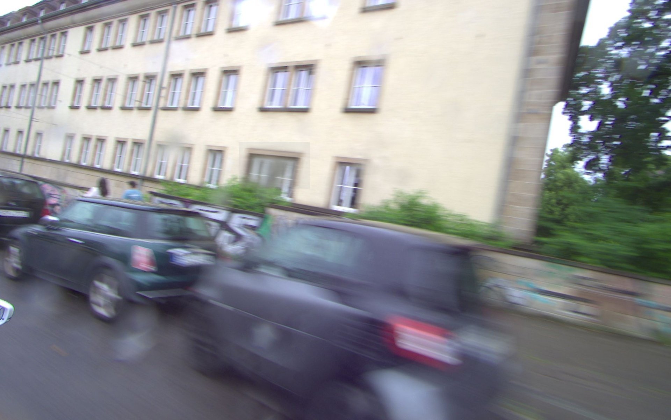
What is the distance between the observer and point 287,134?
1476 cm

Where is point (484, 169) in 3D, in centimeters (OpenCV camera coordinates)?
(463, -151, 1081)

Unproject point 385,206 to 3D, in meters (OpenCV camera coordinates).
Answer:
(1.46, -0.37, 10.33)

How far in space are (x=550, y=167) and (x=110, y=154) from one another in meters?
53.9

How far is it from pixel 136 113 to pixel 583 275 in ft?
74.8

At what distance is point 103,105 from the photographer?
22639mm

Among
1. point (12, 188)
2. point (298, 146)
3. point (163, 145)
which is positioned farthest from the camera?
point (163, 145)

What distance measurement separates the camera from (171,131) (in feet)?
61.5

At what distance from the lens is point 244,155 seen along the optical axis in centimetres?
1593

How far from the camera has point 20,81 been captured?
2968 cm

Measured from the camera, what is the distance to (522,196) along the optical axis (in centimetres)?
1021

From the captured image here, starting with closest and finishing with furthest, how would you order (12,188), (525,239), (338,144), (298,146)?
(12,188) < (525,239) < (338,144) < (298,146)

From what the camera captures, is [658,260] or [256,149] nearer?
[658,260]

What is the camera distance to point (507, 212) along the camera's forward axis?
1035cm

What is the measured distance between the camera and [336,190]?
536 inches

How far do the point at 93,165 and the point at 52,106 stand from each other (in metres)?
8.64

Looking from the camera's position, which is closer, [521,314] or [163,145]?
[521,314]

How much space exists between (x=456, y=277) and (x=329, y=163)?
11180 millimetres

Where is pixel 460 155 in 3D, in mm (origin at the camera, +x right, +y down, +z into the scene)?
(3988, -1982, 11176)

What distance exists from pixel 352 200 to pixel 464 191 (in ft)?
20.2

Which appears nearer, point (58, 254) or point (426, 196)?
point (58, 254)

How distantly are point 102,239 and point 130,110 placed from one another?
795 inches

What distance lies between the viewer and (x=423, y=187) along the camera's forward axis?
11.7 metres
